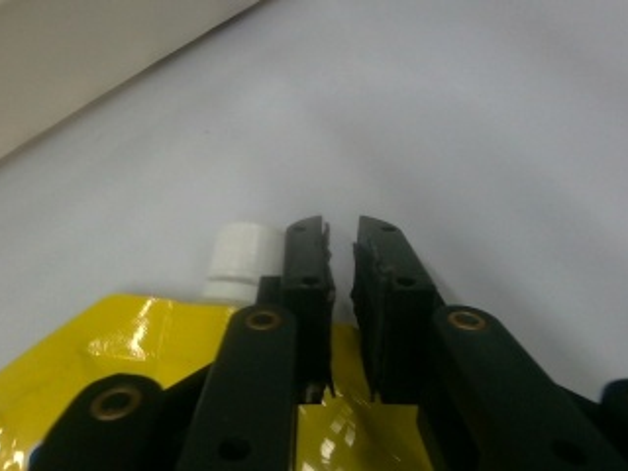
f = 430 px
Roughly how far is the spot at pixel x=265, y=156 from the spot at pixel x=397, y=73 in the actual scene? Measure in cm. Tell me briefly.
About 5.6 cm.
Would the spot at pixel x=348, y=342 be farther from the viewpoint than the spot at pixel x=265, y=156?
no
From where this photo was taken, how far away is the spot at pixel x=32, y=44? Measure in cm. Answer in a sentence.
The depth is 11.0 cm.
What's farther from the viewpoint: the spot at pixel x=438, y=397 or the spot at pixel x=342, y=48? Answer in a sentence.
The spot at pixel x=342, y=48 is more distant.
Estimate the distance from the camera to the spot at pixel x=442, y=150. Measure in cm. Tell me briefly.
13.7 cm or so.
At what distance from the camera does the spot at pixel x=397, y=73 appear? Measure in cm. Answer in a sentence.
It's 15.0 cm away.
